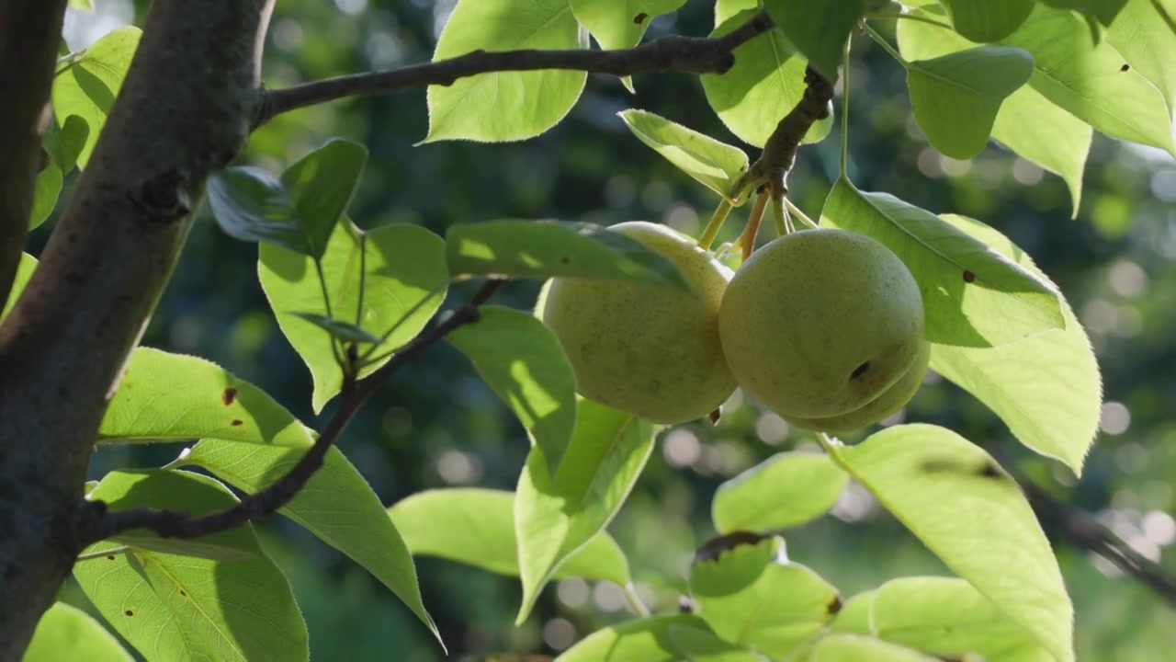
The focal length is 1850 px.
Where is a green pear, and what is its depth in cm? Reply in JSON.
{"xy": [819, 323], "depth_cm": 53.9}
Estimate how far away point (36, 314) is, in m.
0.443
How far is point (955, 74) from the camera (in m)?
0.538
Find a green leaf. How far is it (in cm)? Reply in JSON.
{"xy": [1033, 373], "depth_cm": 59.7}
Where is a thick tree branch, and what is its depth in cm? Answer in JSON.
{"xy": [525, 62], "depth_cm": 46.9}
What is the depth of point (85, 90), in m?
0.580
